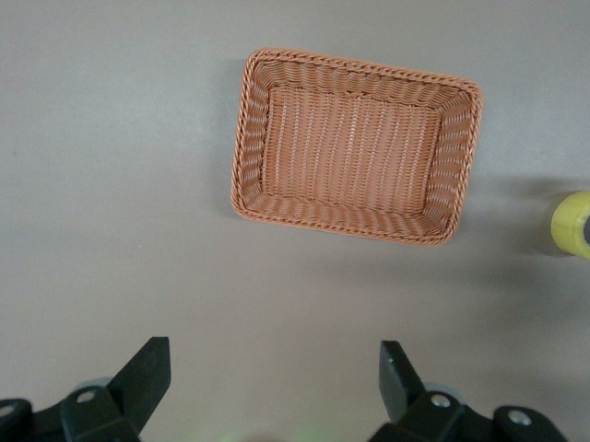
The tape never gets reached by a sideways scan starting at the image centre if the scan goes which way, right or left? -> left
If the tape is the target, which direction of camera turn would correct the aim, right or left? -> right
